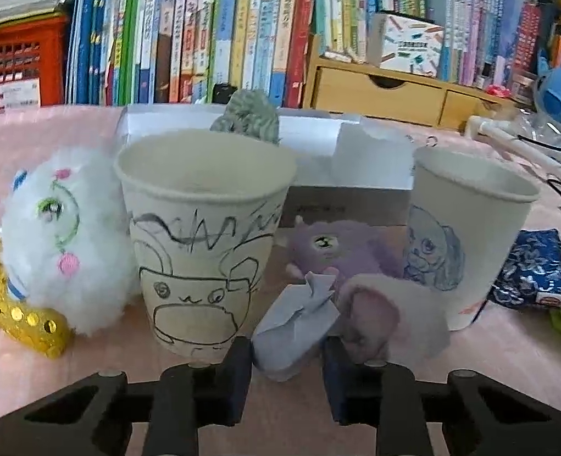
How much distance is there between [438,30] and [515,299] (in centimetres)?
55.0

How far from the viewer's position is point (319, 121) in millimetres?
497

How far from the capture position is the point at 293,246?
0.227 m

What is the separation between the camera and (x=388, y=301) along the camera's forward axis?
0.139 m

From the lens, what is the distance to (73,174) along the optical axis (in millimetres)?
171

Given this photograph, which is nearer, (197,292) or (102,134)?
(197,292)

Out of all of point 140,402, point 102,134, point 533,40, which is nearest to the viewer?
point 140,402

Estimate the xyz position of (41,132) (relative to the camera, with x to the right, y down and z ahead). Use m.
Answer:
(-0.283, -0.116, 0.419)

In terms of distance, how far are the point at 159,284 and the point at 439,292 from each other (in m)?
0.144

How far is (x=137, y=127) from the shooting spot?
1.422 ft

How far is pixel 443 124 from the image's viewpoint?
2.247ft

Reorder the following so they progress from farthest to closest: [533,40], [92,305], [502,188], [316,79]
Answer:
[533,40]
[316,79]
[502,188]
[92,305]

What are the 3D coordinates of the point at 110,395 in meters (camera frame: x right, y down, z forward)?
(-0.038, 0.036, 0.079)

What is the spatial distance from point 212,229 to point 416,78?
1.995 ft

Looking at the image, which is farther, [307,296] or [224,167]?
[224,167]

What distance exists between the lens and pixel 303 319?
13.3 centimetres

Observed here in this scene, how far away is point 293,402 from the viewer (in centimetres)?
16.9

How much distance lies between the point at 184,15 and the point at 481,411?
0.611 metres

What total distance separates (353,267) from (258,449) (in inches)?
4.10

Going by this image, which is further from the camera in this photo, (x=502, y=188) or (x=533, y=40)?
(x=533, y=40)

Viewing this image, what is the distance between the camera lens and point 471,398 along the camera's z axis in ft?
0.252

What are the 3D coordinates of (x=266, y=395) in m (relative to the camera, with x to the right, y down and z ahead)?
(-0.007, 0.074, 0.171)

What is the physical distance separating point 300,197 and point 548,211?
0.339 meters
